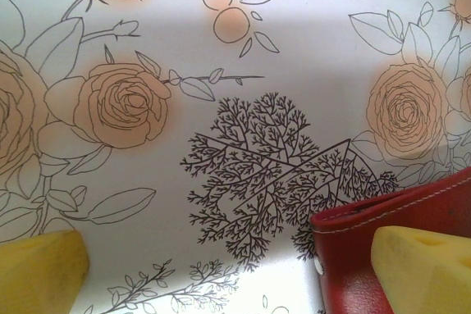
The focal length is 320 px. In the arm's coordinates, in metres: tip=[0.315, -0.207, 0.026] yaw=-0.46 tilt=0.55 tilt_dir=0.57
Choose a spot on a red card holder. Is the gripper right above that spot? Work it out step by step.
Red card holder: at (453, 206)
Going straight down, the gripper lands at: (226, 226)
Gap right in the image ≈ 0.080 m
Gap up in the image ≈ 0.003 m
Image right, in the arm's axes = (cos(yaw), sin(yaw)) = (cos(-0.46), sin(-0.46)) = (0.896, -0.444)
Image up, in the arm's axes = (-sin(yaw), cos(yaw)) = (0.444, 0.896)
Move = gap right · image right + gap up · image up = 0.080 · (0.896, -0.444) + 0.003 · (0.444, 0.896) = (0.073, -0.033) m
Target = tip + move = (0.315, -0.207) + (0.073, -0.033) = (0.388, -0.240) m
Length of the move = √(0.073² + (-0.033)²) = 0.080 m
Lined up (within 0.02 m)? 0.080 ≥ 0.02, so no
